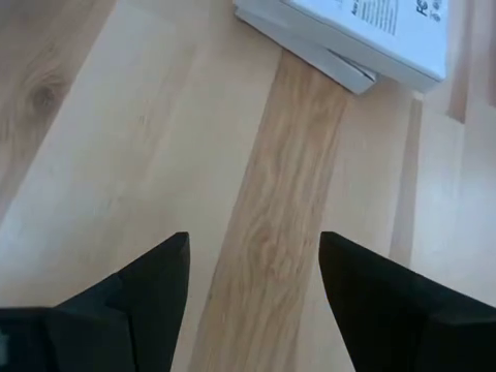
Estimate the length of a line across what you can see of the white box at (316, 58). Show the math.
Physical span: about 7.3 cm
Edge pixels: (251, 25), (370, 85)
Apparent span = sqrt((370 - 251)^2 + (85 - 25)^2) = 133 px
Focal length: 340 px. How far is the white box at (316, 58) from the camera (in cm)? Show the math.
Distance = focal length * physical span / apparent span = 340 * 7.3 / 133 = 18.7 cm
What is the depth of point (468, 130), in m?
0.217
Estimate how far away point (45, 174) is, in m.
0.136
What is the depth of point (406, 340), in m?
0.064
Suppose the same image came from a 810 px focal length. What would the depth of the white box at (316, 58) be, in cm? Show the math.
Distance = focal length * physical span / apparent span = 810 * 7.3 / 133 = 44.5 cm
